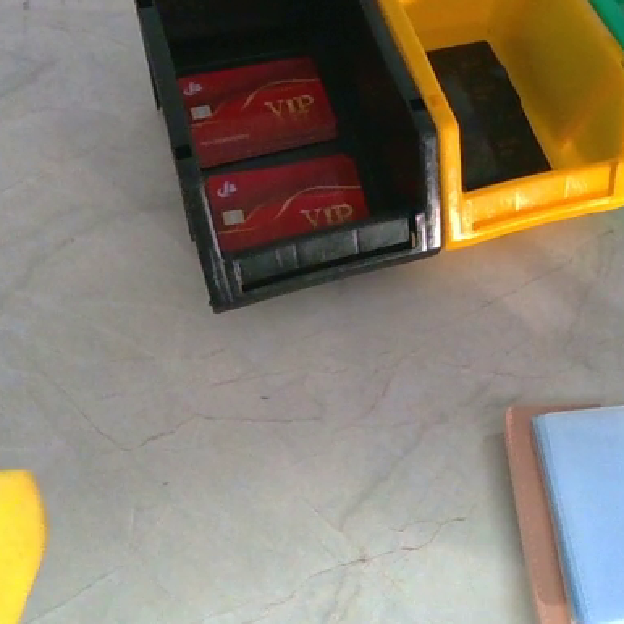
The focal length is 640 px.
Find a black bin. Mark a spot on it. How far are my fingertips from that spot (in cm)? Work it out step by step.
Where the fingertips would meet: at (359, 500), depth ≈ 9.3 cm
Black bin: at (240, 4), depth ≈ 35.8 cm
Ahead = object depth - fingertip depth = 35.8 - 9.3 = 26.5 cm
Right of the fingertips ≈ -6.5 cm
Down from the fingertips ≈ -18.0 cm
Straight-line distance = √(ahead² + right² + down²) = √(26.5² + (-6.5)² + (-18.0)²) = 32.7 cm
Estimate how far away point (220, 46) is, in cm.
38.0
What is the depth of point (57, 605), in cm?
26.5
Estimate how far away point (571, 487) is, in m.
0.29
